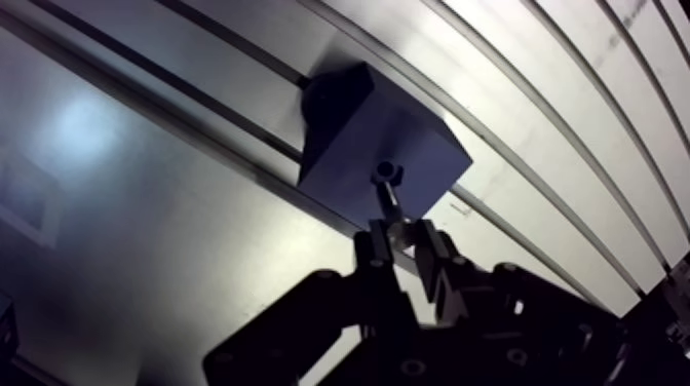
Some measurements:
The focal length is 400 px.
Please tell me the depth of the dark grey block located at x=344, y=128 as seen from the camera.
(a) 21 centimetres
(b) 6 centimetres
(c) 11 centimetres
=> (a) 21 centimetres
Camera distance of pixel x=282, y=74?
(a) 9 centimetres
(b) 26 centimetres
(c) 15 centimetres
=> (b) 26 centimetres
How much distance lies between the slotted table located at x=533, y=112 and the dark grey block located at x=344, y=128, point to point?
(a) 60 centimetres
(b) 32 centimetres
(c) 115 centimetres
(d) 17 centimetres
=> (d) 17 centimetres
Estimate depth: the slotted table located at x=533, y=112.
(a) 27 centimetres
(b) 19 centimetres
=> (a) 27 centimetres
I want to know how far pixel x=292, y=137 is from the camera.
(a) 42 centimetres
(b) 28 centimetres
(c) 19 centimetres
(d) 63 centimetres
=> (b) 28 centimetres
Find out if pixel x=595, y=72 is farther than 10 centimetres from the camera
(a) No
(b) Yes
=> (b) Yes
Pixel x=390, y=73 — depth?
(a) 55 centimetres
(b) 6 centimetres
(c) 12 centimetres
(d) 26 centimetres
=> (d) 26 centimetres
